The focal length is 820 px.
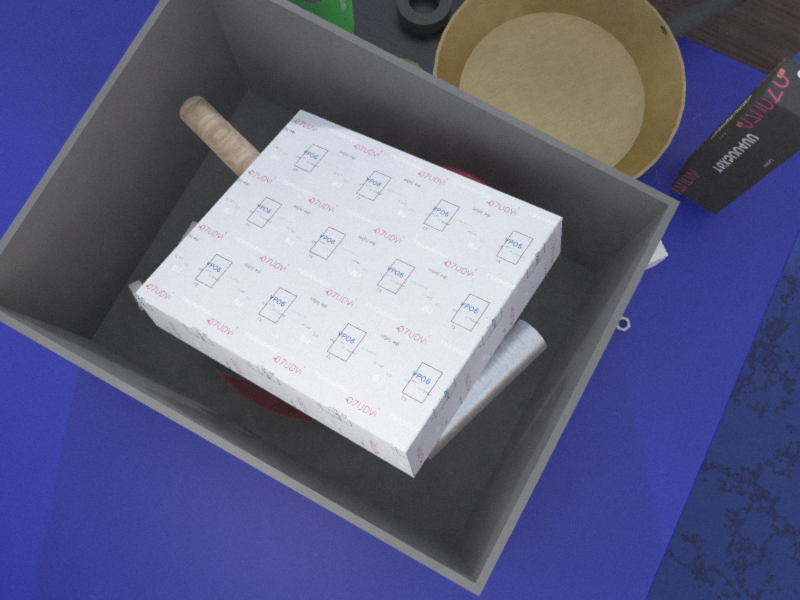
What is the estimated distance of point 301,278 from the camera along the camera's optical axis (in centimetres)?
55.5

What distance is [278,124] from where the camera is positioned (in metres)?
0.814

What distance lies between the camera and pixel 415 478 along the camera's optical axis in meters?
0.750

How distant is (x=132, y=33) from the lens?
0.837 meters

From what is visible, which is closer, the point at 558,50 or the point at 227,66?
the point at 227,66

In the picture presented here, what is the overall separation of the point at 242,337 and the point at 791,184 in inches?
22.64

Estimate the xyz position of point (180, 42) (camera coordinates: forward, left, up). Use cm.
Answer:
(64.9, 17.4, 20.4)

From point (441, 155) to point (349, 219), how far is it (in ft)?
0.550

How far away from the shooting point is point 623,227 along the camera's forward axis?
2.134 ft

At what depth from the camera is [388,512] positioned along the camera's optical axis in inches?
28.00

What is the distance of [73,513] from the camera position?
748mm

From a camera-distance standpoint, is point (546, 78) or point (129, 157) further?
point (546, 78)

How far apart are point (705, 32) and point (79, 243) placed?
3.279 feet

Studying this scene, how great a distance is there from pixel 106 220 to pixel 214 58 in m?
0.170

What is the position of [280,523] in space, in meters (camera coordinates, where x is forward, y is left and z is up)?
(0.747, 0.109, -0.203)

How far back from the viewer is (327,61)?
65.2 centimetres

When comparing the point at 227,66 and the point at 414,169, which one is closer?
the point at 414,169
